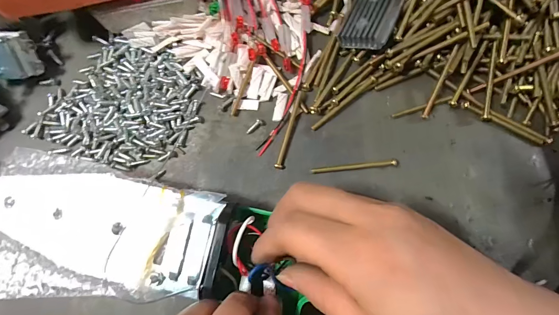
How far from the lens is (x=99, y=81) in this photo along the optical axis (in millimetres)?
227

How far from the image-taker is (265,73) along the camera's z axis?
0.222 m

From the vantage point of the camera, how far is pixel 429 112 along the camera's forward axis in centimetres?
21.0

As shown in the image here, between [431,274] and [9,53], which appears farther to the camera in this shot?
[9,53]

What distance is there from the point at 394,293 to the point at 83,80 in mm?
250

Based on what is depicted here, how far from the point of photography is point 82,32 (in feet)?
0.769

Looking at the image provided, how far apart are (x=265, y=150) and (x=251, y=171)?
0.059 ft

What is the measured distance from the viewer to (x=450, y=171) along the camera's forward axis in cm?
20.6

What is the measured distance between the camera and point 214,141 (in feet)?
0.724

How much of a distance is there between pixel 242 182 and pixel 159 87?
0.306 ft

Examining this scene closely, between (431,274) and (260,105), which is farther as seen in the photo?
(260,105)

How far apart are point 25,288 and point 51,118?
4.65 inches

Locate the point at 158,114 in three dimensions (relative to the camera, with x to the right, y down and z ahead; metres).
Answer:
(-0.087, -0.031, 0.215)

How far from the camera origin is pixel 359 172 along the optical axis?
21.0cm

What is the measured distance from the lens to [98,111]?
0.218m

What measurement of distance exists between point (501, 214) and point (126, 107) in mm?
271

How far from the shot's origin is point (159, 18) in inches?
8.53

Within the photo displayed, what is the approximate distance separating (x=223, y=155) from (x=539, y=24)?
0.754 ft

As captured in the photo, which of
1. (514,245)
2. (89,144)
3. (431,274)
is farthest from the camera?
(89,144)

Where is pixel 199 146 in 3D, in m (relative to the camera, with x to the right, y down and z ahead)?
(-0.059, -0.008, 0.220)

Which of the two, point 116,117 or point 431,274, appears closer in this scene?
point 431,274

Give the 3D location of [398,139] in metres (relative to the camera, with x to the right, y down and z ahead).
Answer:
(0.085, -0.013, 0.214)

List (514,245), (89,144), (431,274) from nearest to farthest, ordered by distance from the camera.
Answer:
(431,274)
(514,245)
(89,144)
